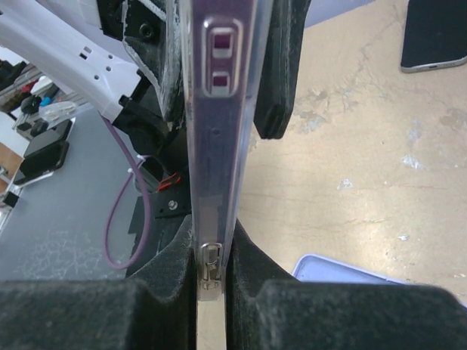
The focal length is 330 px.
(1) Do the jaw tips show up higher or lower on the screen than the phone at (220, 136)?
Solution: Lower.
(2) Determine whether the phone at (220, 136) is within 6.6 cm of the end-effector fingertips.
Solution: No.
